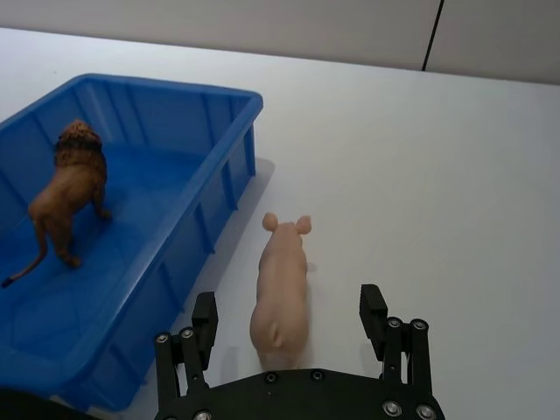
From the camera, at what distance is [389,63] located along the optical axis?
48.5 centimetres

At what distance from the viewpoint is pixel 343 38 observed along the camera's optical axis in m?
0.480

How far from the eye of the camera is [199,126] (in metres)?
0.312

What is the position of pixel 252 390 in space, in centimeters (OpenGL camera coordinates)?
(-0.8, -5.6, -10.6)

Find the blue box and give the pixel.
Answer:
[237,149]

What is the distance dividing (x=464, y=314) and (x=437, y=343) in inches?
1.17

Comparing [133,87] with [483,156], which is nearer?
[133,87]

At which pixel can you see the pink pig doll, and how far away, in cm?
[285, 272], 18.7 cm

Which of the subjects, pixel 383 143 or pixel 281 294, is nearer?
pixel 281 294

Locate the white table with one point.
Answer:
[421,175]

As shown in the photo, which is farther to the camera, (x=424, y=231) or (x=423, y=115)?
(x=423, y=115)

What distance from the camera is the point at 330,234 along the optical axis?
0.878 ft

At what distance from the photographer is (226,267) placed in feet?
0.809

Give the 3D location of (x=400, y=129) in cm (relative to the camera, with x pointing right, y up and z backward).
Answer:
(13.1, 8.7, -36.9)

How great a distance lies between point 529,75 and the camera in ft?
1.459

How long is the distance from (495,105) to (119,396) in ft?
1.505

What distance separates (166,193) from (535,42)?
470 mm

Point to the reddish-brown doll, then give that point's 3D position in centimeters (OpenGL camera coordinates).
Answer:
(73, 188), at (-13.7, 1.5, -22.9)

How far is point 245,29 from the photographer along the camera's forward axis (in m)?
0.511

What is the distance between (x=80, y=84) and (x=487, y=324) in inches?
14.53

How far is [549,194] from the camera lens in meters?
0.292
